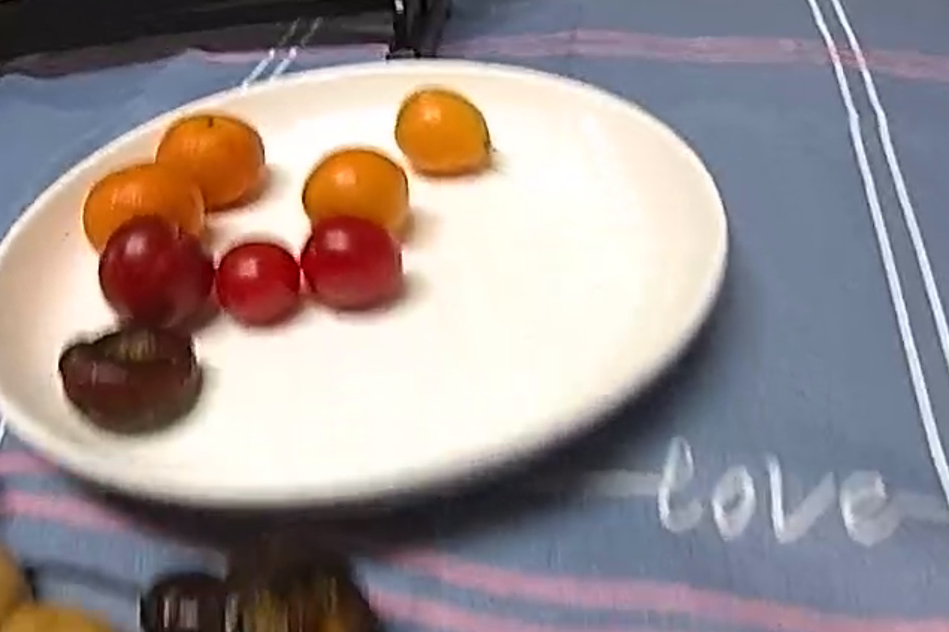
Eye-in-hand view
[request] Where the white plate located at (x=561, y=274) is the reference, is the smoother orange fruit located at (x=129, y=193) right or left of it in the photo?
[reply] left
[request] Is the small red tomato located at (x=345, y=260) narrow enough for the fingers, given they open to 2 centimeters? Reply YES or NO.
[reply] NO
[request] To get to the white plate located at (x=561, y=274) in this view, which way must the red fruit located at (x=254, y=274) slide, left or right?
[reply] right
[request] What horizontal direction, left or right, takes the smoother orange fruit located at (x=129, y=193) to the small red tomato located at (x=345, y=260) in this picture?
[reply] right
